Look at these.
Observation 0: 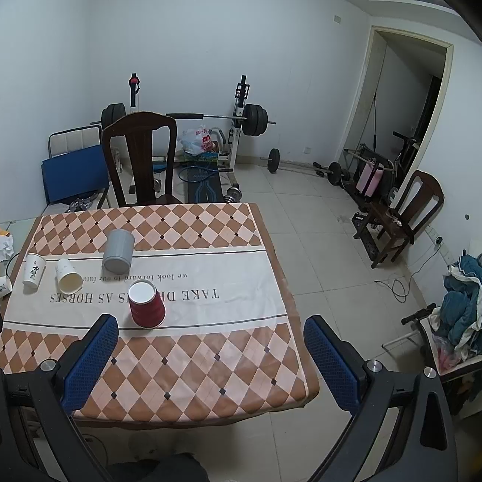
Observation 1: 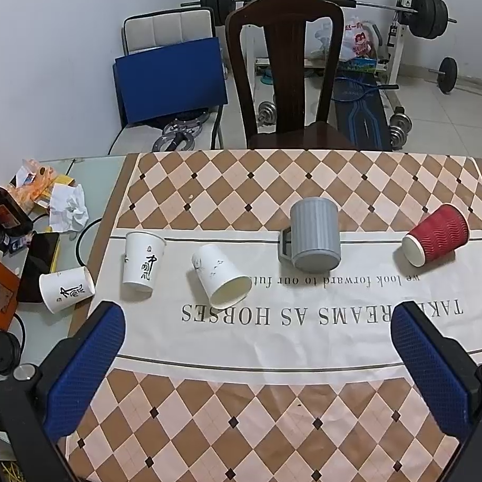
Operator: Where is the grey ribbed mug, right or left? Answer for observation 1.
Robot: Right
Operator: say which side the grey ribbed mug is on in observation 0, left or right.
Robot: Left
